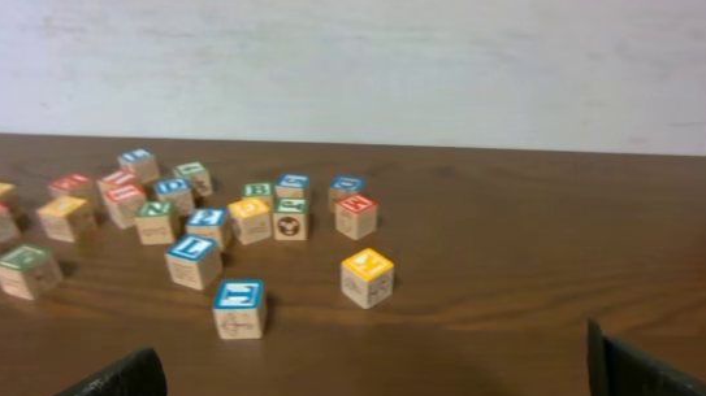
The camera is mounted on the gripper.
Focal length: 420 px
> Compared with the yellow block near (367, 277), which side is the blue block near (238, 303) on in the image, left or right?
left
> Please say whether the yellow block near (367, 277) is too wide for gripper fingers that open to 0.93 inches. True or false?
True
